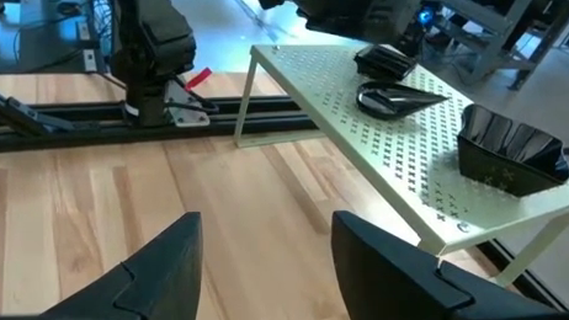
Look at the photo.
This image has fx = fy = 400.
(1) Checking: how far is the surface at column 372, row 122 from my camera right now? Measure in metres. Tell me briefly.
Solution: Depth: 0.409 m.
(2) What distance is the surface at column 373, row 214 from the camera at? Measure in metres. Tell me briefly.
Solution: Around 0.536 m.
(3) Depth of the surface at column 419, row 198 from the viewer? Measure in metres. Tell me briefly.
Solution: Somewhere near 0.328 m.
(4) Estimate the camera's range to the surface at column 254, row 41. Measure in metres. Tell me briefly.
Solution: The depth is 3.001 m.
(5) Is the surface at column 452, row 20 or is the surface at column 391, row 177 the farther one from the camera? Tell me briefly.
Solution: Probably the surface at column 452, row 20.
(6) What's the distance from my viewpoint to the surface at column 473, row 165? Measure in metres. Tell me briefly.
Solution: That's 0.363 m.
